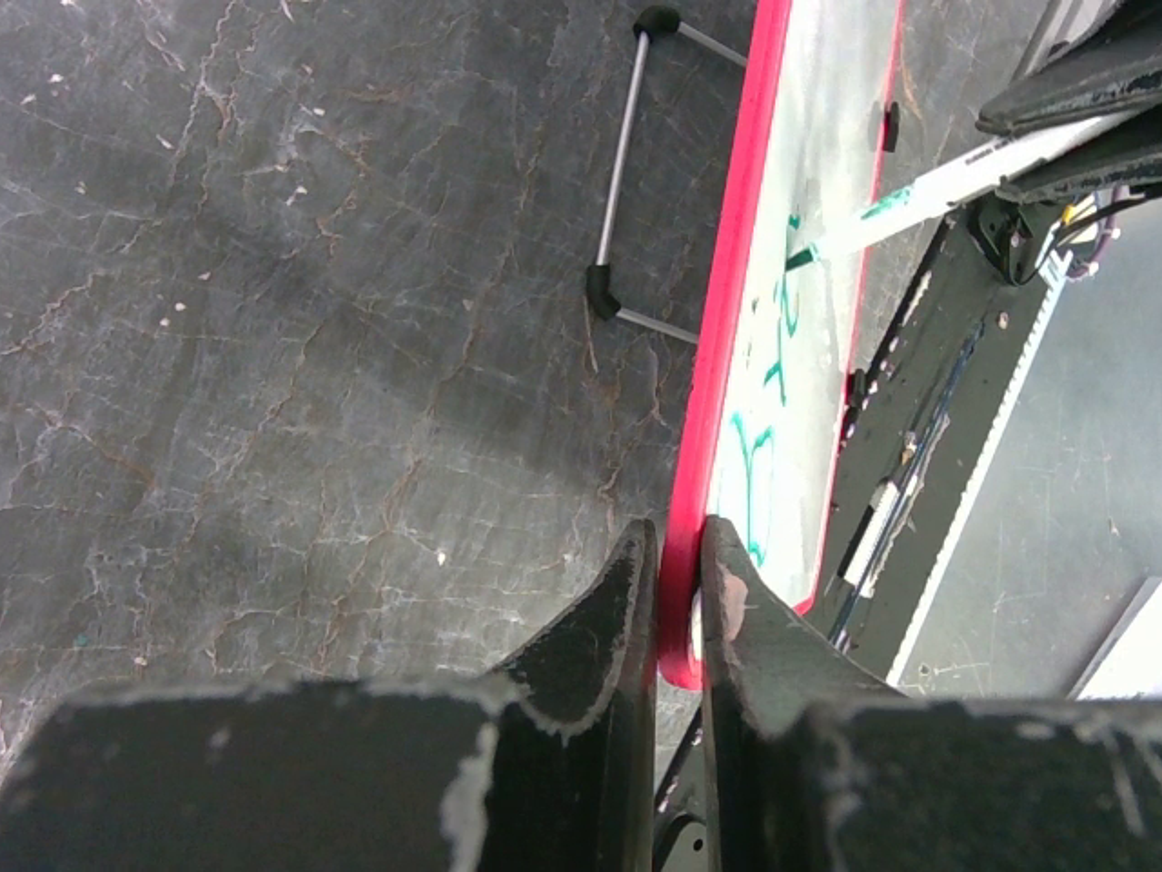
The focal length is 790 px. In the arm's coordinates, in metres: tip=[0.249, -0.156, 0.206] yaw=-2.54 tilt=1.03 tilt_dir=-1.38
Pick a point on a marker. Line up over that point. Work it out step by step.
Marker: at (974, 173)
Going straight down, the gripper lands at: (406, 495)
Offset right in the picture: about 0.069 m
Offset up in the picture: about 0.079 m
Picture right, in the arm's axes = (cos(yaw), sin(yaw)) = (cos(-2.54), sin(-2.54)) = (-0.824, -0.566)
Picture up, in the arm's axes = (-sin(yaw), cos(yaw)) = (0.566, -0.824)
Move = offset right * picture right + offset up * picture up = 0.069 * (-0.824, -0.566) + 0.079 * (0.566, -0.824) = (-0.012, -0.104) m
New position = tip + move = (0.249, -0.156) + (-0.012, -0.104) = (0.237, -0.260) m
Distance to move = sqrt((-0.012)^2 + (-0.104)^2) = 0.105 m
Lined up already (within 0.02 m)? 0.105 >= 0.02, so no
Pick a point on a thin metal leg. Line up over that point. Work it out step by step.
Thin metal leg: at (707, 40)
Going straight down, the gripper lands at: (406, 495)
Offset right in the picture: about 0.148 m
Offset up in the picture: about 0.228 m
Picture right, in the arm's axes = (cos(yaw), sin(yaw)) = (cos(-2.54), sin(-2.54)) = (-0.824, -0.566)
Picture up, in the arm's axes = (-sin(yaw), cos(yaw)) = (0.566, -0.824)
Move = offset right * picture right + offset up * picture up = 0.148 * (-0.824, -0.566) + 0.228 * (0.566, -0.824) = (0.007, -0.272) m
New position = tip + move = (0.249, -0.156) + (0.007, -0.272) = (0.256, -0.428) m
Distance to move = sqrt(0.007^2 + (-0.272)^2) = 0.272 m
Lined up already (within 0.02 m)? 0.272 >= 0.02, so no
